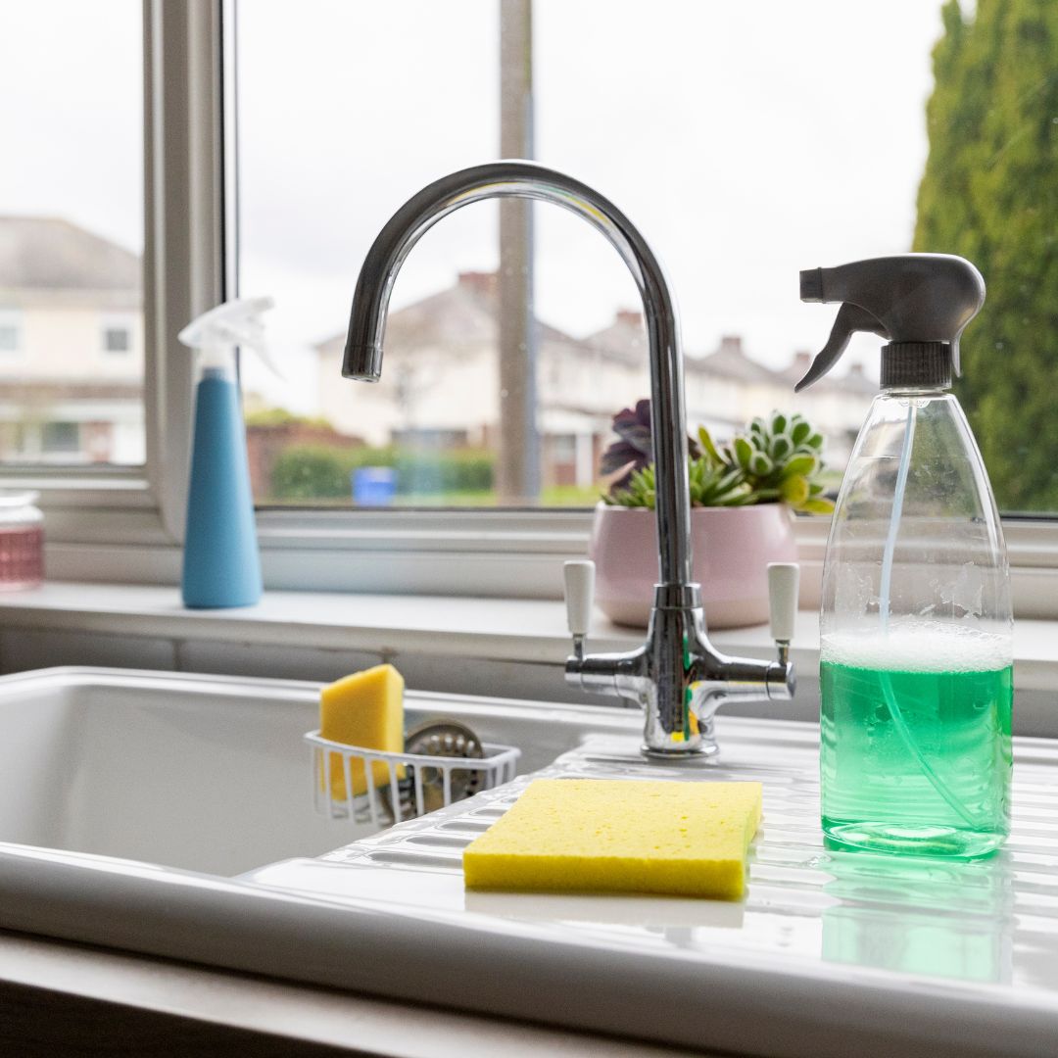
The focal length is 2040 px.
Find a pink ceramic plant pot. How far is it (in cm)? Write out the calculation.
Pixel: (714, 560)
Edge pixels: (596, 565), (794, 554)
Size in pixels = sqrt((794 - 596)^2 + (565 - 554)^2) = 198 px
True size ≈ 12.7 cm
Depth = focal length * true size / size in pixels = 2040 * 12.7 / 198 = 130.8 cm
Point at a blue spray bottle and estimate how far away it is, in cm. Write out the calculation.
Pixel: (221, 462)
Edge pixels: (216, 606), (225, 302)
Size in pixels = sqrt((225 - 216)^2 + (606 - 302)^2) = 304 px
True size ≈ 22.7 cm
Depth = focal length * true size / size in pixels = 2040 * 22.7 / 304 = 152.3 cm
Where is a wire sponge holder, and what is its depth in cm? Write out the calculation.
Pixel: (400, 779)
Edge pixels: (313, 783), (514, 775)
Size in pixels = sqrt((514 - 313)^2 + (783 - 775)^2) = 201 px
True size ≈ 12.5 cm
Depth = focal length * true size / size in pixels = 2040 * 12.5 / 201 = 126.9 cm
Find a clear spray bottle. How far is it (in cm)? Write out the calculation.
Pixel: (911, 580)
Edge pixels: (902, 259), (920, 850)
Size in pixels = sqrt((920 - 902)^2 + (850 - 259)^2) = 591 px
True size ≈ 27.5 cm
Depth = focal length * true size / size in pixels = 2040 * 27.5 / 591 = 94.9 cm
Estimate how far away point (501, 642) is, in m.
1.33
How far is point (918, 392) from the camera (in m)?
0.96
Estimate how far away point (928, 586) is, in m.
0.95
